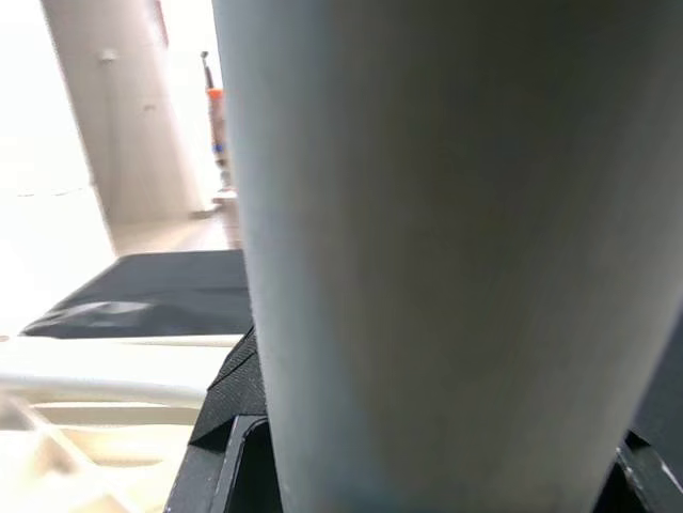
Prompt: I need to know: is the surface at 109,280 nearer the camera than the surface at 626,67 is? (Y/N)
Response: N

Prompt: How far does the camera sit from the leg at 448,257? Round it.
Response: Estimated at 4 centimetres.

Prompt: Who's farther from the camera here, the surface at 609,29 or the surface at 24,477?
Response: It's the surface at 24,477.

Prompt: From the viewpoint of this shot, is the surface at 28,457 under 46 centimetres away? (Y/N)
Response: Y

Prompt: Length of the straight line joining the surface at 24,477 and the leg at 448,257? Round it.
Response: 36 centimetres or so.

